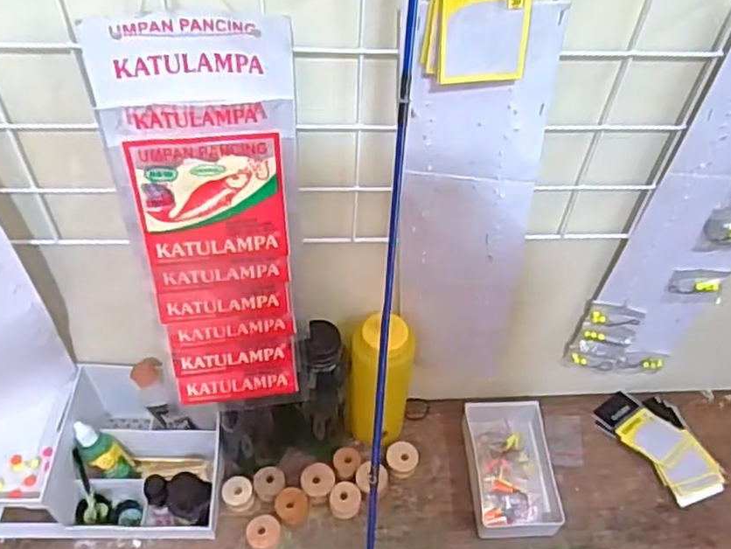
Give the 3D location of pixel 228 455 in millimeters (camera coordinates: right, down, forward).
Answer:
(-141, 188, 711)

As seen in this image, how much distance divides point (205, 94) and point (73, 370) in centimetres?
37.5

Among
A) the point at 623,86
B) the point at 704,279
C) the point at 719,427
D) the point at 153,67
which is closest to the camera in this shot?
the point at 153,67

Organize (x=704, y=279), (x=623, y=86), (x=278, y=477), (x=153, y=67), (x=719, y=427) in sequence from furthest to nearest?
(x=719, y=427), (x=278, y=477), (x=704, y=279), (x=623, y=86), (x=153, y=67)

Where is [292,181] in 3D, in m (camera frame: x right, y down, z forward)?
(-0.051, -0.065, 0.481)

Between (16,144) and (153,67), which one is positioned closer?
(153,67)

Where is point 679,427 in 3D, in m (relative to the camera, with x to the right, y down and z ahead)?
(0.349, 0.170, 0.750)

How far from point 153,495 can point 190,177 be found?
1.149 feet

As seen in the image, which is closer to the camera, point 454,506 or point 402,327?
point 402,327

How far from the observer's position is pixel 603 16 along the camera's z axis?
0.44m

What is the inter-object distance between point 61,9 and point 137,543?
0.50 m

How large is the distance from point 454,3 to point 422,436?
505 mm

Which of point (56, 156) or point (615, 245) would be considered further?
point (615, 245)

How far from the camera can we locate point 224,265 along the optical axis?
50.8cm

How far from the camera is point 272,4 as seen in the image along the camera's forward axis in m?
0.41

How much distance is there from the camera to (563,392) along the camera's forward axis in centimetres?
77.2

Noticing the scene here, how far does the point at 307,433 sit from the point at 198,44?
42.7cm

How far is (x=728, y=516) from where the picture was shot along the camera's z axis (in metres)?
0.71

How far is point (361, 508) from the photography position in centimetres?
69.4

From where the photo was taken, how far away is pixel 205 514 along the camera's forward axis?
66.2 centimetres

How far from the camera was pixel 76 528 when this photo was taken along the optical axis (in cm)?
68.2

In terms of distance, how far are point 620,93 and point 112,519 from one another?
1.995ft

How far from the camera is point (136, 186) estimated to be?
1.510 ft
